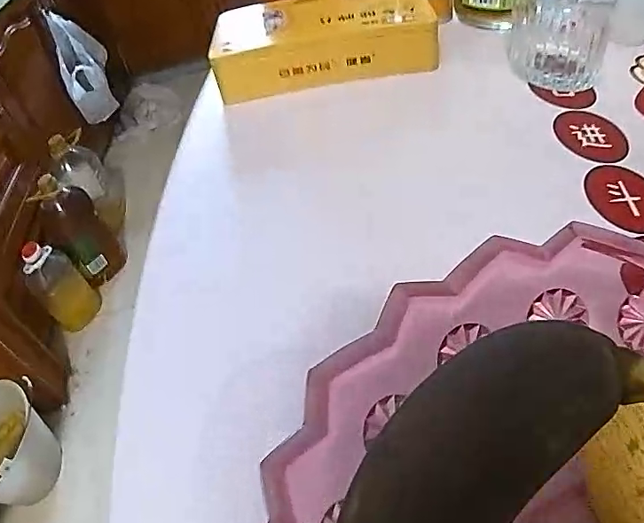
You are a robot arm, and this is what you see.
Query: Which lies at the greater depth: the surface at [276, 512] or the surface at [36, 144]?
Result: surface at [36, 144]
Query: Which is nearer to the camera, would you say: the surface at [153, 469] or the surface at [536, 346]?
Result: surface at [536, 346]
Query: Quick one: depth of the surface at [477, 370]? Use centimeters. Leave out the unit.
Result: 10.4
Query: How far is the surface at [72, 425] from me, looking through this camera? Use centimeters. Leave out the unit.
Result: 112.7
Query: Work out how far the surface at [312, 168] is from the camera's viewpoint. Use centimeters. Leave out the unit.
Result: 37.2
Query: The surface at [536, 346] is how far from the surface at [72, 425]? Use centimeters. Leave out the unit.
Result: 124.2
